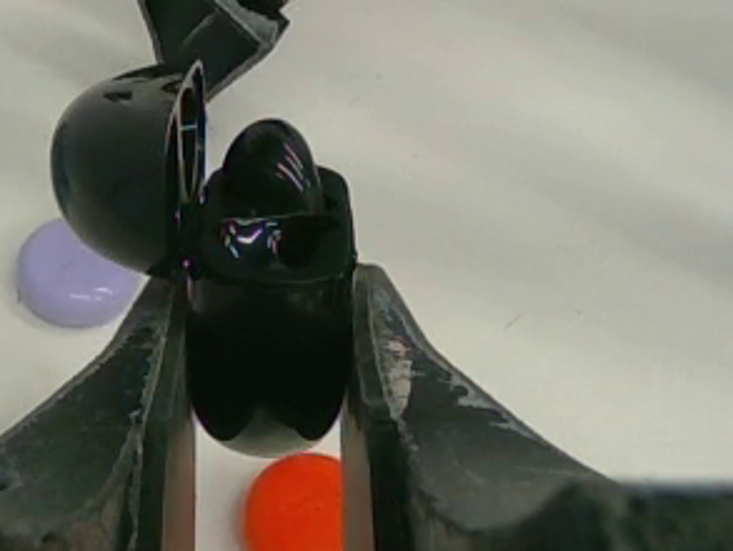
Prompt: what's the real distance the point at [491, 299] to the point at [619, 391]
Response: 6.5 centimetres

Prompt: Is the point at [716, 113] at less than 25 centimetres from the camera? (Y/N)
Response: N

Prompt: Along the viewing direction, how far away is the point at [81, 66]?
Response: 47.7 centimetres

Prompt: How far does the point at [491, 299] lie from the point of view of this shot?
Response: 44.6 centimetres

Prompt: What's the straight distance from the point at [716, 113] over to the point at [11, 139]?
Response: 39.3 centimetres

